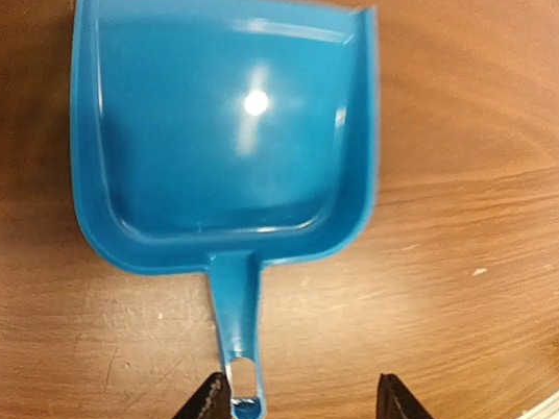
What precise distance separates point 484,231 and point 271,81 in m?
0.159

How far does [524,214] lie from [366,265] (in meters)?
0.133

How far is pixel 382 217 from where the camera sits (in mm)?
172

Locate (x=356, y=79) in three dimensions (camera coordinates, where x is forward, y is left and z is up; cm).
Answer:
(14.6, -3.4, 5.8)

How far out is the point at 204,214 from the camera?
0.146 meters

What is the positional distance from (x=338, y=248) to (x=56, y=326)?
0.135 metres

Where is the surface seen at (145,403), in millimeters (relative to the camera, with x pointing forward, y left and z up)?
(156, 71, -101)

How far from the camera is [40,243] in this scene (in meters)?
0.130

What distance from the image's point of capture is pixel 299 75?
0.473 feet

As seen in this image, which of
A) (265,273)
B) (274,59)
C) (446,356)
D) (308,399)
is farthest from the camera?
(446,356)

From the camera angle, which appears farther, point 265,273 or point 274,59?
point 265,273

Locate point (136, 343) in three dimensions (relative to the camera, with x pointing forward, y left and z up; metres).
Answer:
(0.150, 0.069, -0.063)

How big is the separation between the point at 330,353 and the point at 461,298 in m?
0.095

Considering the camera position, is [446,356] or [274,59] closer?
[274,59]

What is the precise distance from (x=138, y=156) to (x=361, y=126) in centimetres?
9.4

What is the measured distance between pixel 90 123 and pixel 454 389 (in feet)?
0.934

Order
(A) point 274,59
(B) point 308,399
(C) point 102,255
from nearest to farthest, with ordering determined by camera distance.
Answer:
(C) point 102,255, (A) point 274,59, (B) point 308,399

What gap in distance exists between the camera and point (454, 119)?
0.174 meters

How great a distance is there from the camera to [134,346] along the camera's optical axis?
0.150 m

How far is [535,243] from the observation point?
21.6cm

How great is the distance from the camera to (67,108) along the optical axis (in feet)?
0.406

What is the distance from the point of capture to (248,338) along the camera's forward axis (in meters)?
0.144

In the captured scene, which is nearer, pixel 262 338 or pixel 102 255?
pixel 102 255
